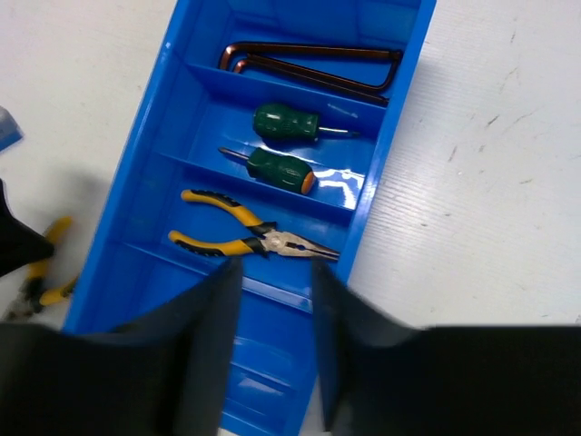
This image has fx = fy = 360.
The tray located at x=381, y=159 is at a depth of 0.241 meters.
Comparing how far the point at x=172, y=174 and the point at x=193, y=351 are from the camera, the nearer is the point at x=193, y=351.
Looking through the camera, the point at x=255, y=283 is about 0.324 meters away.
The depth at the point at x=467, y=156 is 0.311 meters.
The depth at the point at x=501, y=185 is 0.303 meters.
